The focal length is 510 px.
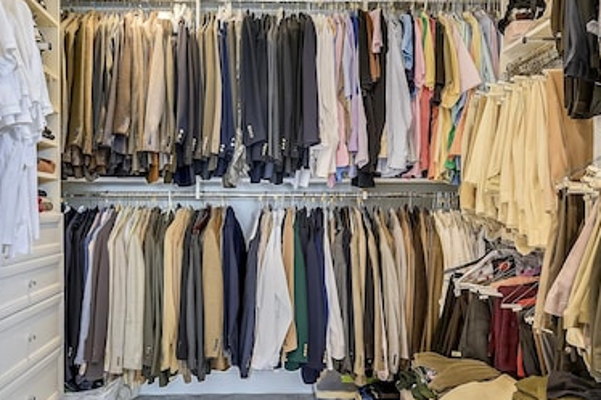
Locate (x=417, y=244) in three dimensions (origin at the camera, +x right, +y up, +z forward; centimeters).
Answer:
(58, -23, 259)

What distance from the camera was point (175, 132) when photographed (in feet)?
7.62

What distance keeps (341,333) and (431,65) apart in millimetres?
1347

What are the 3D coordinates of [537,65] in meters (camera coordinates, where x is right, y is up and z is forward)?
(0.99, 0.57, 2.24)

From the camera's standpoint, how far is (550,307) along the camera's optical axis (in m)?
1.44

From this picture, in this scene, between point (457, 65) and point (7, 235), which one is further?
point (457, 65)

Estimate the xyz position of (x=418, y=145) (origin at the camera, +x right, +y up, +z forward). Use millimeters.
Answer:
(563, 263, 2511)

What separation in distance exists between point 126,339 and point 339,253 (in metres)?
1.09

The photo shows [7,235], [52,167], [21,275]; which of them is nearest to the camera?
[7,235]

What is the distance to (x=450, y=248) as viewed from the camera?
255 cm

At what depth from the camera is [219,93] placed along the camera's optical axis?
2.36 metres

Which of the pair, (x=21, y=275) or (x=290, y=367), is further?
(x=290, y=367)

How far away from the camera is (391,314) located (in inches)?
97.6

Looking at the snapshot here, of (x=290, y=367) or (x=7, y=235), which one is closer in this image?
(x=7, y=235)

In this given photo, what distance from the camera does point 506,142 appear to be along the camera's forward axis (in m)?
1.93

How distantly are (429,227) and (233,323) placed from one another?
1.10 metres

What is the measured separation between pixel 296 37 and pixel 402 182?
93 cm

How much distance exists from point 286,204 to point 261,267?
1.74 ft

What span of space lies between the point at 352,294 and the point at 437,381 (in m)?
0.56

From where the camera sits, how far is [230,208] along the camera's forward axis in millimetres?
2516

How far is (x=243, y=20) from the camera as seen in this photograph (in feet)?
8.03

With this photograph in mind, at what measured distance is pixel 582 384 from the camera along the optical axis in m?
1.54

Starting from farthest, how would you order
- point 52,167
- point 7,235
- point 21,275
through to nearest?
1. point 52,167
2. point 21,275
3. point 7,235
